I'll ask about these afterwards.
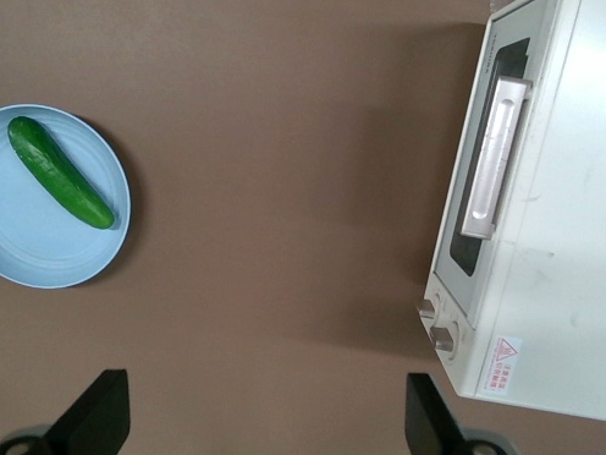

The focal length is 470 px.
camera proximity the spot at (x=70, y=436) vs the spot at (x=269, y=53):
The spot at (x=70, y=436).
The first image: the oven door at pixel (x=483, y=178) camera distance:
0.386m.
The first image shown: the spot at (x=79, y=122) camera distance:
0.552m.
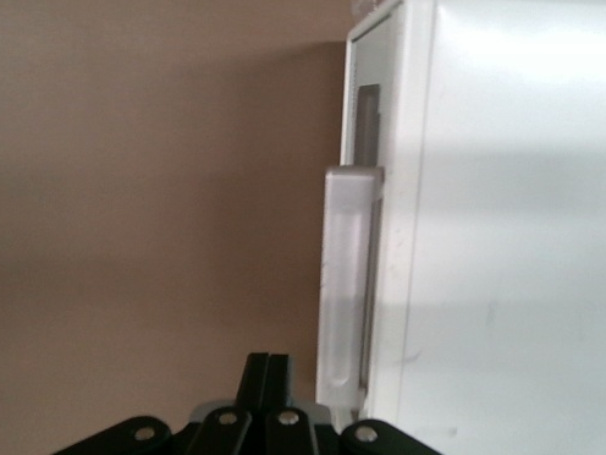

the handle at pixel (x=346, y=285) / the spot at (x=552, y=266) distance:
0.100m.
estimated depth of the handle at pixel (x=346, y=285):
0.240m.
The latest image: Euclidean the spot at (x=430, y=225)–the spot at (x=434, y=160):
0.030m.
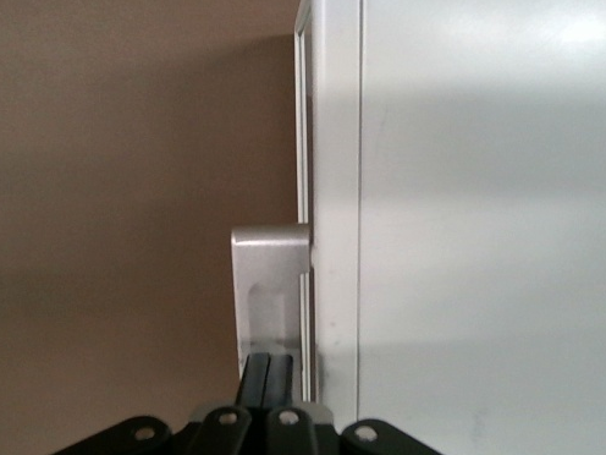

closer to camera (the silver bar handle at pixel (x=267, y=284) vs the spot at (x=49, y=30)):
The silver bar handle at pixel (x=267, y=284).
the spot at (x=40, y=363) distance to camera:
0.372m.
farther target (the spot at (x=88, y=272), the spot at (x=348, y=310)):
The spot at (x=88, y=272).
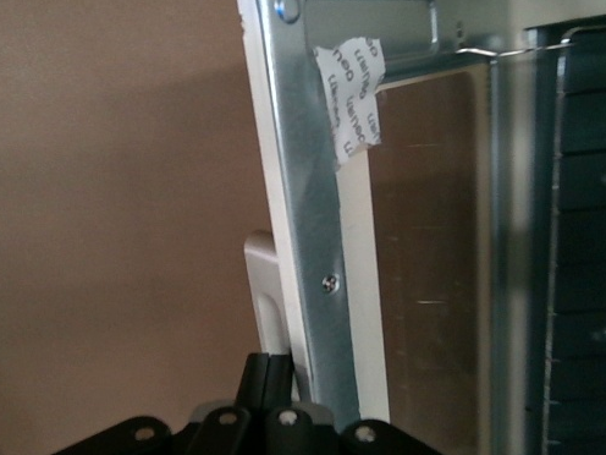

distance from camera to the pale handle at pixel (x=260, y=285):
0.176m.
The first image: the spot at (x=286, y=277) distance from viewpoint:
0.613m.
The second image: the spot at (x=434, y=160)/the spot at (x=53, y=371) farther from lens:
The spot at (x=53, y=371).
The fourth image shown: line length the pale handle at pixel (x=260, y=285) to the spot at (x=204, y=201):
0.130m.
